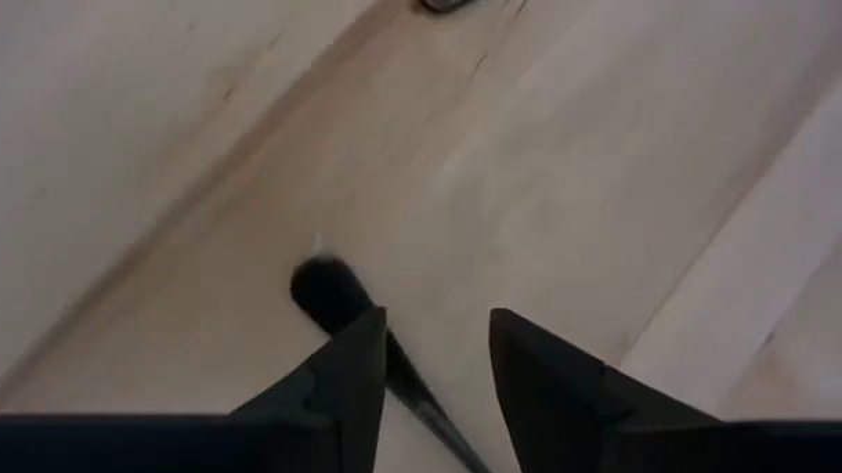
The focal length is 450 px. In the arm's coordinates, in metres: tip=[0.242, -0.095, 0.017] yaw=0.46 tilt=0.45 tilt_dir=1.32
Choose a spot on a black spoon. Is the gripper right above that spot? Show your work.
Black spoon: pixel (331, 296)
Spot straight below the gripper: (417, 319)
Error right in the picture ~ -0.024 m
Error up in the picture ~ 0.008 m
Picture right, in the arm's axes = (cos(yaw), sin(yaw)) = (cos(0.46), sin(0.46)) = (0.896, 0.444)
Picture up, in the arm's axes = (-sin(yaw), cos(yaw)) = (-0.444, 0.896)
Move = error right * picture right + error up * picture up = -0.024 * (0.896, 0.444) + 0.008 * (-0.444, 0.896) = (-0.025, -0.003) m
Goal = tip + move = (0.242, -0.095) + (-0.025, -0.003) = (0.217, -0.098) m
Length of the move = sqrt((-0.025)**2 + (-0.003)**2) = 0.025 m
Lined up (within 0.02 m)? 0.025 >= 0.02, so no
